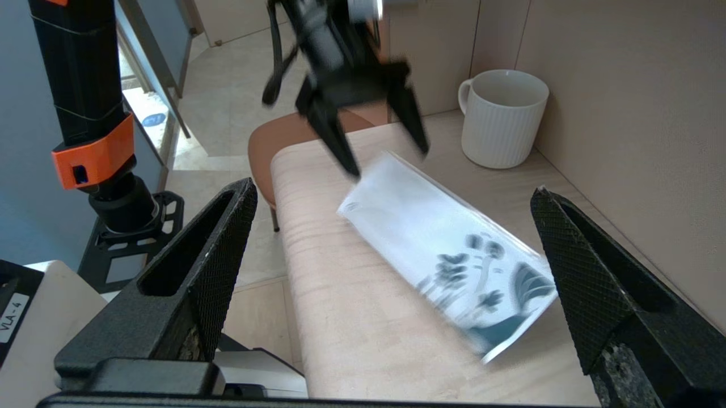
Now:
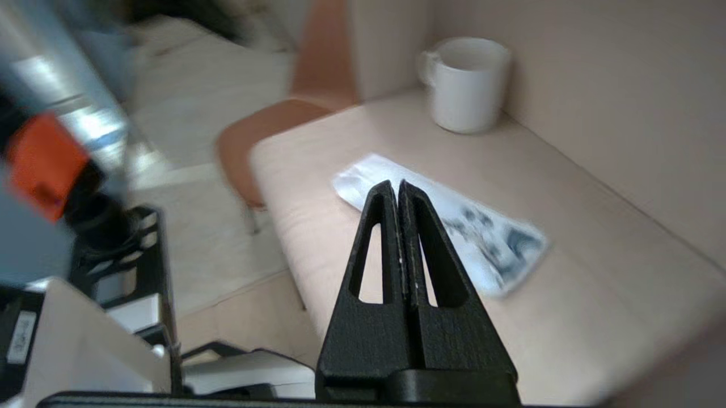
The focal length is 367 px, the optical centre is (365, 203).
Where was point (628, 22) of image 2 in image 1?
[684, 77]
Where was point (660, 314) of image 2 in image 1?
hidden
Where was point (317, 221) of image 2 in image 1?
[323, 239]
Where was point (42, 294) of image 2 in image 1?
[41, 275]
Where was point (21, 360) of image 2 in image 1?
[5, 341]
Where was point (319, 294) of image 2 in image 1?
[310, 317]
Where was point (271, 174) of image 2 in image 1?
[287, 183]
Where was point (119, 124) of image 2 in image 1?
[163, 108]
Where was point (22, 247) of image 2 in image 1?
[57, 214]
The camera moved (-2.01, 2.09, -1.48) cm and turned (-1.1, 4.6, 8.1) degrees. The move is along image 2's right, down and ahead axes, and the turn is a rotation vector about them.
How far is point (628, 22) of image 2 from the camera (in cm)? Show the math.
Match in image 1: (684, 77)
Lens distortion: small
Corrected for the turn = (684, 77) rotated by (1.1, -4.6, -8.1) degrees = (618, 38)
Shift in y = 38 - 22 = 16 px
Pixels from centre = 38 - 203 = -165 px
Depth = (focal length * move down - pixels from centre * move ahead) / shift = (367 * 2.09 - (-165) * (-1.48)) / 16 = (767.03 - 244.2) / 16 = 522.83 / 16 = 32.7 cm
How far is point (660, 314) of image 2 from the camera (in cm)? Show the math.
Match in image 1: hidden, so can't triangulate
Depth by eye: about 31.1 cm
